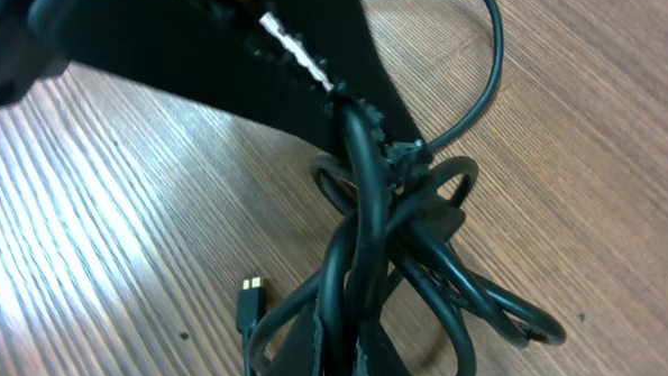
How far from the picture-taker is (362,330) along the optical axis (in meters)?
0.075

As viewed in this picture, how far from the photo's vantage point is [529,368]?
184mm

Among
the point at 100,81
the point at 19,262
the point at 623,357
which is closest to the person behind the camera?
the point at 623,357

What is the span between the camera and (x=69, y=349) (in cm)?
19.3

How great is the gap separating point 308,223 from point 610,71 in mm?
210

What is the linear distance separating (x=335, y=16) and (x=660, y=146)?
0.243m

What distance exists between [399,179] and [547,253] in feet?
0.495

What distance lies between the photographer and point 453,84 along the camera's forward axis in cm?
22.3

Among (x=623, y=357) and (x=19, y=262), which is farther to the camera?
(x=19, y=262)

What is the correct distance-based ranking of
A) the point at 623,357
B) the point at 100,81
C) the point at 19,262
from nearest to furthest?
the point at 623,357 < the point at 19,262 < the point at 100,81

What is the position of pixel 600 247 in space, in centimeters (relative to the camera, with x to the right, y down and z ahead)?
(14.7, 3.3, 19.7)

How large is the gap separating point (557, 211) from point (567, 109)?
6.5 cm

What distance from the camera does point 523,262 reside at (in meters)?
0.197

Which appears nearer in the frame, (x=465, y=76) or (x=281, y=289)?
(x=281, y=289)

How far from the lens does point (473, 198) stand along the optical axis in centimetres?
20.6

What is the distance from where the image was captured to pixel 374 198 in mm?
79

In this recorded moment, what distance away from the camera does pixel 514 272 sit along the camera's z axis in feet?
0.641

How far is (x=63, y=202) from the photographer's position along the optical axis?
21.2cm

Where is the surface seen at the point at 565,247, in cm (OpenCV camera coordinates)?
(12.8, 3.3, 19.8)

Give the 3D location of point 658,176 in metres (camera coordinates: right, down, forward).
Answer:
(0.188, -0.007, 0.206)

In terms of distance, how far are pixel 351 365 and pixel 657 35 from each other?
285 mm

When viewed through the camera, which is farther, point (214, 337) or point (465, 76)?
point (465, 76)

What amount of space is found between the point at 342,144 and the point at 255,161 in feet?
0.472
